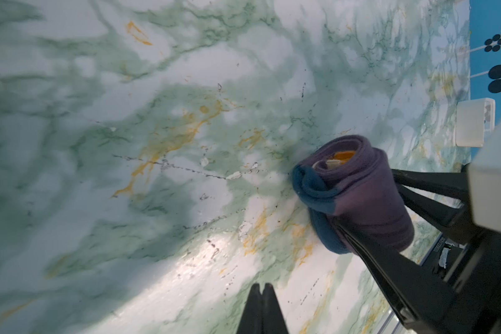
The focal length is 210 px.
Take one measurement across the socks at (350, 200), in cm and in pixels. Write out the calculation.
True size ≈ 6.6 cm
Edges: (310, 216), (395, 184)
Size in pixels = √((395 - 310)² + (216 - 184)²) = 91 px
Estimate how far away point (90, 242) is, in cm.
9.8
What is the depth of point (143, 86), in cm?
10.7
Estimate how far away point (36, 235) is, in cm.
8.8
